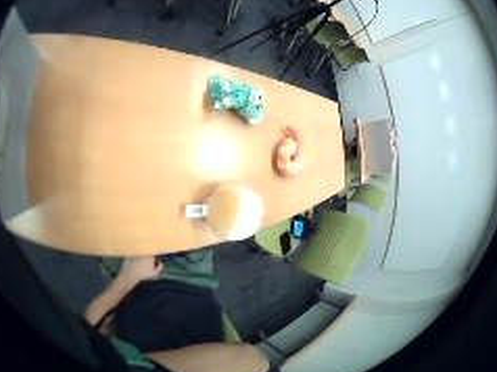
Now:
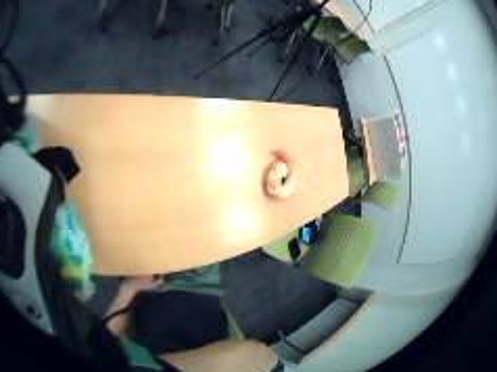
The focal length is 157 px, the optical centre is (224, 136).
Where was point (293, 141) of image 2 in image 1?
[299, 122]
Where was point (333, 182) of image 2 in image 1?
[333, 170]
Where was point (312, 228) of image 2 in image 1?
[304, 222]
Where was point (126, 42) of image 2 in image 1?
[131, 19]
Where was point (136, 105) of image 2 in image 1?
[153, 56]
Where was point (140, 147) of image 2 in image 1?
[152, 98]
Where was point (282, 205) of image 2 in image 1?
[291, 183]
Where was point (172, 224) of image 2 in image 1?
[176, 191]
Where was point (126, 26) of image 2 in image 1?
[133, 4]
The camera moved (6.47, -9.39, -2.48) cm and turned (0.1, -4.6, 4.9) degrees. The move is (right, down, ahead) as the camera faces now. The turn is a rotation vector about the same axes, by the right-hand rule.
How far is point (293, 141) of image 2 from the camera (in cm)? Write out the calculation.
Same point in image 1: (299, 122)
Lens distortion: too large to triangulate
Estimated depth: about 55.2 cm
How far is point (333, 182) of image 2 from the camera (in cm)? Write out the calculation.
Same point in image 1: (333, 170)
Lens distortion: too large to triangulate
Estimated depth: about 63.2 cm
